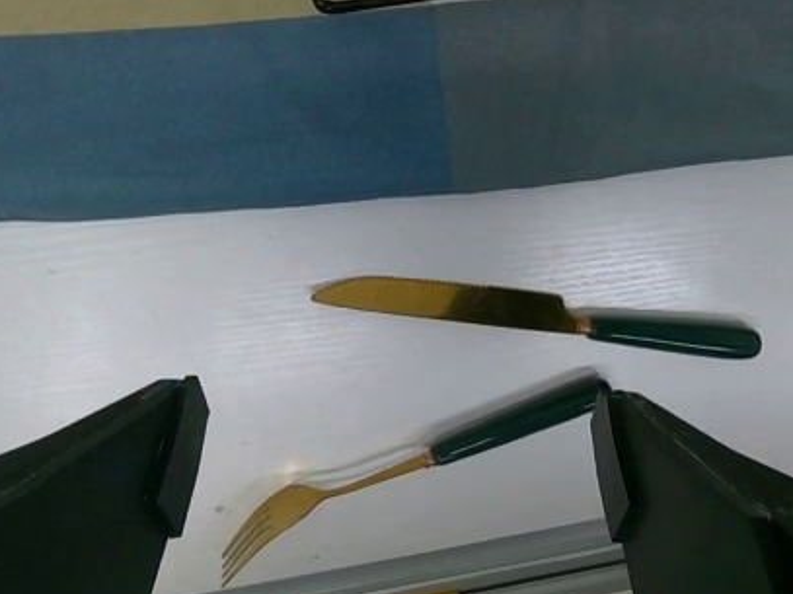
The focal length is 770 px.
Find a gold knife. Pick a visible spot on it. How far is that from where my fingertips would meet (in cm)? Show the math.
Where the fingertips would meet: at (393, 402), depth: about 14.9 cm
Gold knife: at (532, 316), depth: about 32.1 cm
Forward = object depth - fingertip depth = 32.1 - 14.9 = 17.2 cm
Right of the fingertips: about 5.1 cm
Down from the fingertips: about -1.7 cm
Straight-line distance = sqrt(forward^2 + right^2 + down^2) = sqrt(17.2^2 + 5.1^2 + (-1.7)^2) = 18.0 cm
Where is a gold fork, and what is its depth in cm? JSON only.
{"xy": [408, 470], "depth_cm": 33.7}
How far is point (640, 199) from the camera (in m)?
0.310
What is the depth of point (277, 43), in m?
0.262
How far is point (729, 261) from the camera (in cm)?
32.7
